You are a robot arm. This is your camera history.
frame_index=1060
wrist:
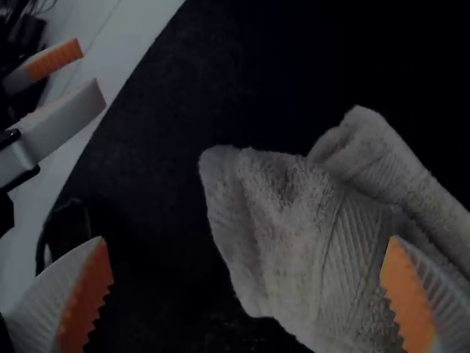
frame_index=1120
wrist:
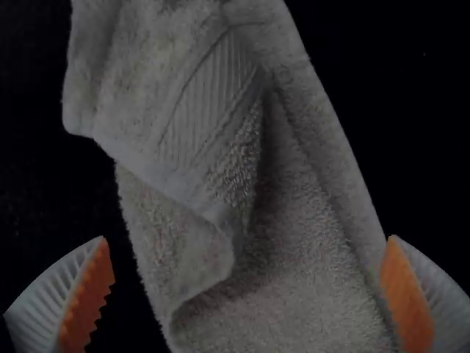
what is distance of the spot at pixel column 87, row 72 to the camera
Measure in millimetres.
around 153 mm
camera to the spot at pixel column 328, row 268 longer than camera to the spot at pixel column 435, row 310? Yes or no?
yes
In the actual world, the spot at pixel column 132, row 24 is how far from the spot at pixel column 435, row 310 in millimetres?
around 146 mm
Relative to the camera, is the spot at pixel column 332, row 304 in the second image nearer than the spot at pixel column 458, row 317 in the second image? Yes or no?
no
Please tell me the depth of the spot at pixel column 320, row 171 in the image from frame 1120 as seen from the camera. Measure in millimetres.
around 161 mm
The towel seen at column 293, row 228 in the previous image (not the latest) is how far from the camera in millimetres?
around 161 mm
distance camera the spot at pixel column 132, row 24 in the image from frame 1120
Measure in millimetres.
around 145 mm
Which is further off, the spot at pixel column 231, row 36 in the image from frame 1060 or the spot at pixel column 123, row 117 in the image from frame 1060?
the spot at pixel column 123, row 117 in the image from frame 1060
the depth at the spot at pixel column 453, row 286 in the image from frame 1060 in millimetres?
around 95 mm
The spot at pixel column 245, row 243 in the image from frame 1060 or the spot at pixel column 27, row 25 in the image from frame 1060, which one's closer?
the spot at pixel column 245, row 243 in the image from frame 1060
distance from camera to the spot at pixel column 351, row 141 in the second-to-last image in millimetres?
around 193 mm
